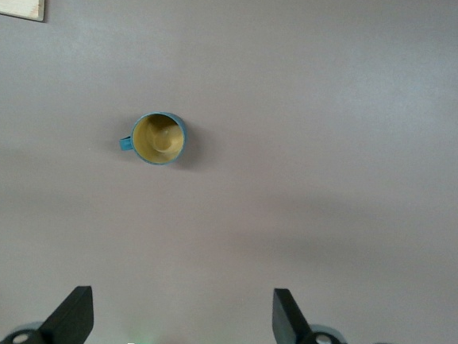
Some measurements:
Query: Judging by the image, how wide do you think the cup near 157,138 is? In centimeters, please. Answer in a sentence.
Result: Measured across, the cup near 157,138 comes to 10.0 centimeters.
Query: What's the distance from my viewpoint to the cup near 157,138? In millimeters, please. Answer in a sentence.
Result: The camera is separated from the cup near 157,138 by 565 millimeters.
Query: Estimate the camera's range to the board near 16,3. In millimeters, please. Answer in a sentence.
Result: In camera coordinates, the board near 16,3 has a depth of 507 millimeters.
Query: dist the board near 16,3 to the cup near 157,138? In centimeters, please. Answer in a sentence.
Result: Taking depth into account, the board near 16,3 and the cup near 157,138 are 32.0 centimeters apart.
